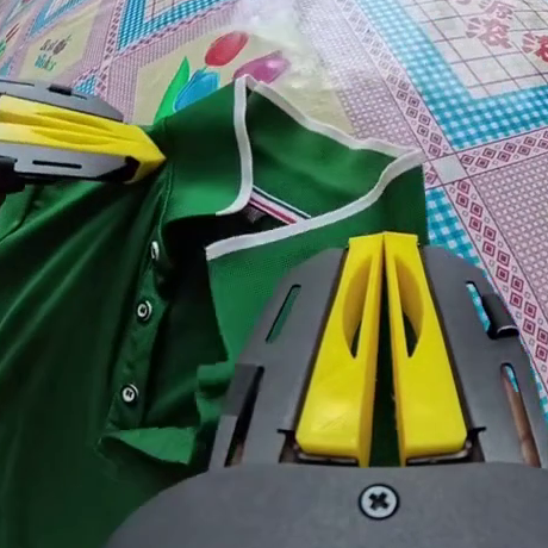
Operator: ok so the spot at pixel [497, 527] and the spot at pixel [328, 434], which one is further away from the camera in this shot
Robot: spot at pixel [328, 434]
Operator: Now determine: the spot at pixel [421, 142] or the spot at pixel [293, 427], which is farther from the camera?
Robot: spot at pixel [421, 142]
Operator: depth from camera for the spot at pixel [529, 112]
In centimetres, please.
Robot: 18.9
Operator: depth of the spot at pixel [361, 497]
In centimetres, please.
Robot: 4.7
